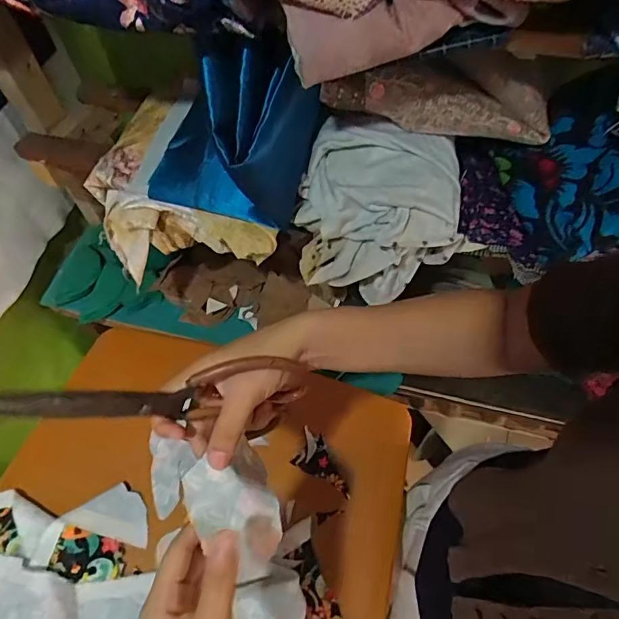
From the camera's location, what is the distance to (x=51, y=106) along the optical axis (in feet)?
2.338

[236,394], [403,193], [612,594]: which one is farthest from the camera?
[403,193]

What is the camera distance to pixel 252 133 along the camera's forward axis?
1.506 feet

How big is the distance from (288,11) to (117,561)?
22.68 inches

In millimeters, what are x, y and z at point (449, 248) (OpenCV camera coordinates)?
(163, -71, 538)

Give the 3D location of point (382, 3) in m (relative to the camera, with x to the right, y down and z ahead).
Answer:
(0.059, -0.245, 0.370)

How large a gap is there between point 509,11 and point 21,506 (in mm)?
713

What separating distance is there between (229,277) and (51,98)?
386 mm

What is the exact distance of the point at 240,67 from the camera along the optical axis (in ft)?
1.487

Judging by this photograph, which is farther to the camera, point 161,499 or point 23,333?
point 23,333

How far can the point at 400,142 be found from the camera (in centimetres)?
51.5

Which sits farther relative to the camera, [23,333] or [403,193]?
[23,333]

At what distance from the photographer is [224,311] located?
802 mm

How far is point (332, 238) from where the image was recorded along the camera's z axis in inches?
21.75

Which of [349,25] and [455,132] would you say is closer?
[349,25]

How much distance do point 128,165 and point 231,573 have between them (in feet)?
1.600

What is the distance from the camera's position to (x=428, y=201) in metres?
0.493

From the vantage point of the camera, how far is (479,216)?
53.0 centimetres

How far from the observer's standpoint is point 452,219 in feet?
1.670

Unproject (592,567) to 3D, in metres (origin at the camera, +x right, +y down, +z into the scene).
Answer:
(0.129, 0.117, 0.210)

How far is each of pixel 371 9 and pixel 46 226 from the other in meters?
0.736

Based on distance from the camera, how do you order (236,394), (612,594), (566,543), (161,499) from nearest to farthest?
(612,594) < (566,543) < (236,394) < (161,499)
